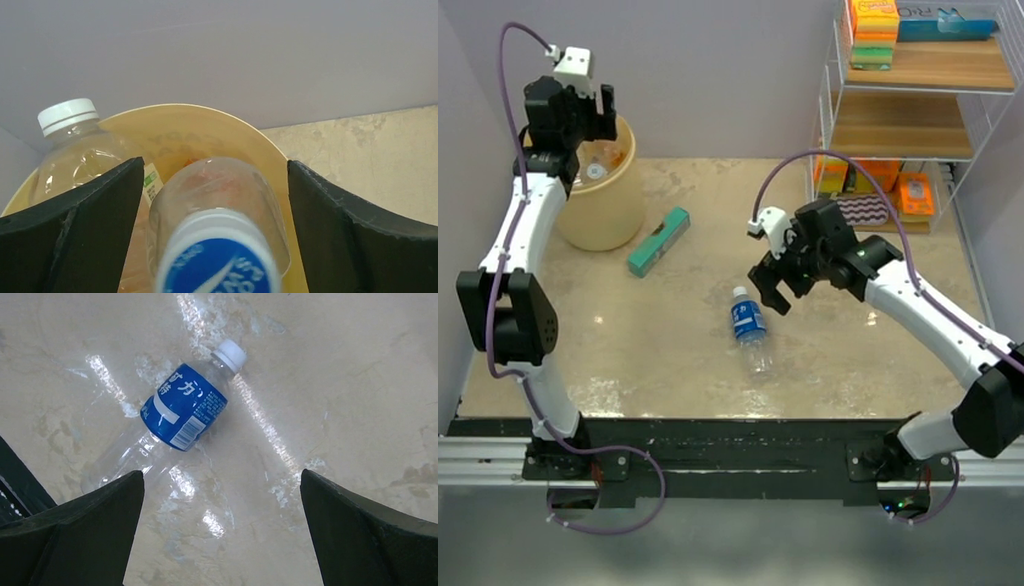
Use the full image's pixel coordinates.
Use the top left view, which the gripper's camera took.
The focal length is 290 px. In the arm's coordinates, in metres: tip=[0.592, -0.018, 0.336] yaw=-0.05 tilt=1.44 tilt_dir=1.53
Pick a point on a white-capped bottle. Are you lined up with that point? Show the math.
White-capped bottle: at (66, 153)
Spot straight below the gripper: (243, 261)
Error right in the image: about -0.111 m
Error up in the image: about 0.031 m
Image right, in the arm's axes = (cos(yaw), sin(yaw)) = (cos(-0.05), sin(-0.05)) = (0.999, -0.050)
Image up, in the arm's axes = (-sin(yaw), cos(yaw)) = (0.050, 0.999)
Move = error right * image right + error up * image up = -0.111 * (0.999, -0.050) + 0.031 * (0.050, 0.999) = (-0.109, 0.037) m
Goal = tip + move = (0.592, -0.018) + (-0.109, 0.037) = (0.483, 0.019) m
Distance to move = sqrt((-0.109)^2 + 0.037^2) = 0.115 m
Lined up (within 0.02 m)? 0.115 >= 0.02, so no
